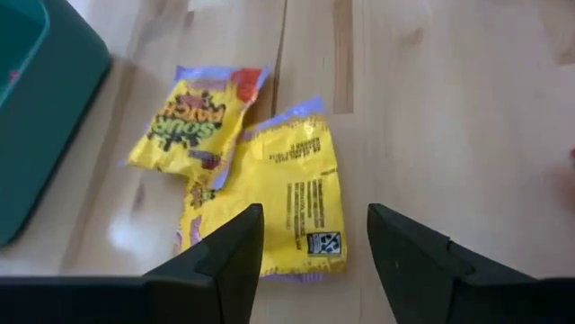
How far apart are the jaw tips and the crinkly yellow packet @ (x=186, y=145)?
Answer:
0.077 m.
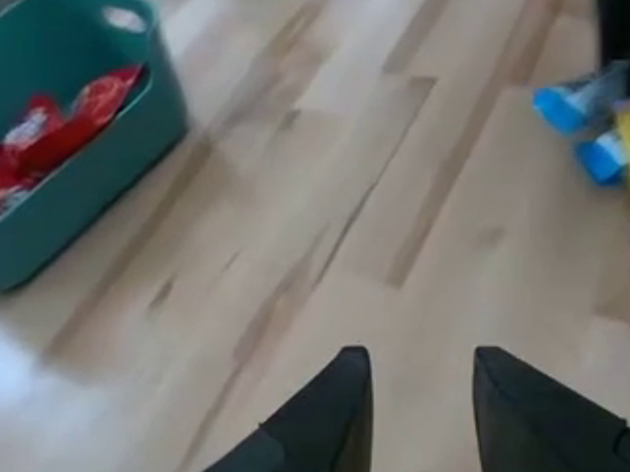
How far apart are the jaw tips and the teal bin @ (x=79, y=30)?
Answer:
0.446 m.
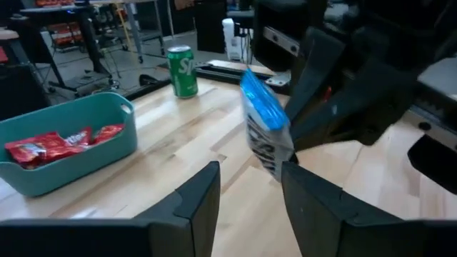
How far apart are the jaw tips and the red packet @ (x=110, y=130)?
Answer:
0.397 m.
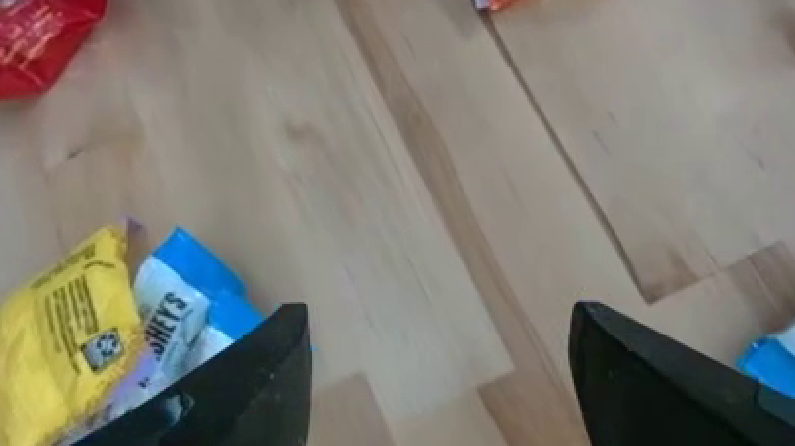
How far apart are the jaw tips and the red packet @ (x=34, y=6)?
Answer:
0.236 m.
